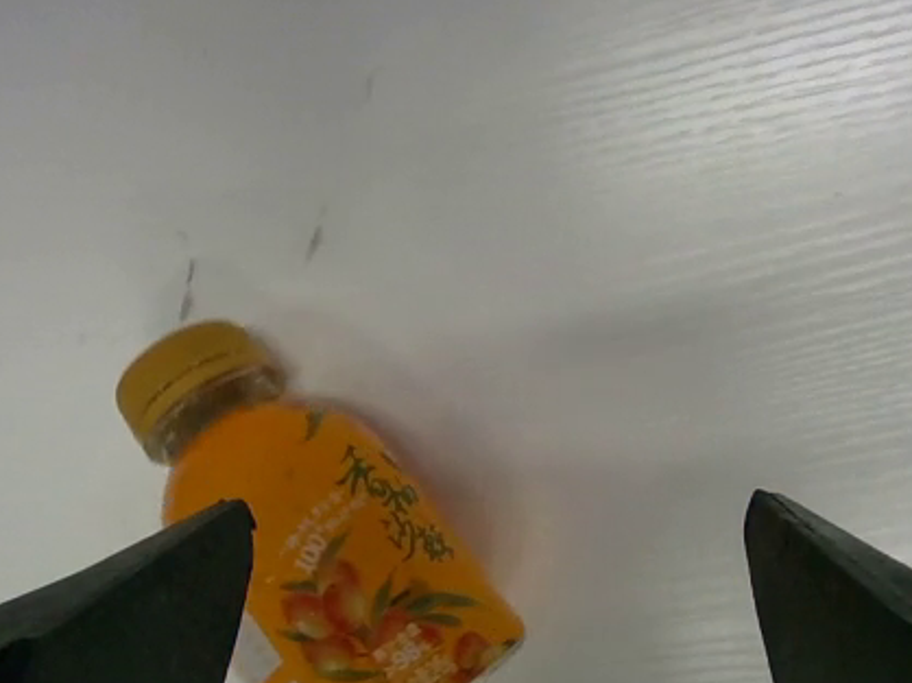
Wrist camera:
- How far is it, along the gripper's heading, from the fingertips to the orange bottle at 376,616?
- 0.8cm.
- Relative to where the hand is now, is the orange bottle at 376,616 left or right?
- Left.
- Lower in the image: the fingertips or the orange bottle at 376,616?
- The orange bottle at 376,616.
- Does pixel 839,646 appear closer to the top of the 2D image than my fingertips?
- No.
